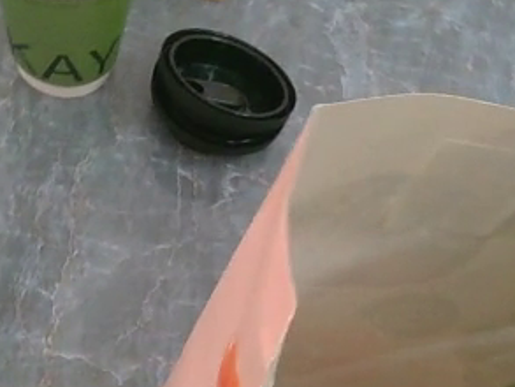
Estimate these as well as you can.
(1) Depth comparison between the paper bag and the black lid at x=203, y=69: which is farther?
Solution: the black lid
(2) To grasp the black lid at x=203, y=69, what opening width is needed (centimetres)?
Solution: 8.6cm
